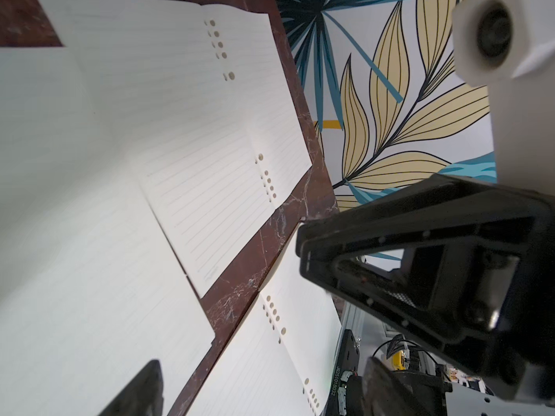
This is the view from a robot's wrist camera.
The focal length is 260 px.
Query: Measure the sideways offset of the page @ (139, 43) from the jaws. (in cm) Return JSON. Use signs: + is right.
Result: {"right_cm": -9}
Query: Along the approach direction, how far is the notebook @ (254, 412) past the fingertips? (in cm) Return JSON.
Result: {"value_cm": 9}
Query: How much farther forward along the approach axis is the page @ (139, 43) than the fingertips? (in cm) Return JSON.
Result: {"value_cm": 17}
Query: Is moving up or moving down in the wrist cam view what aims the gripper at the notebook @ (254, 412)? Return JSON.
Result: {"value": "down"}
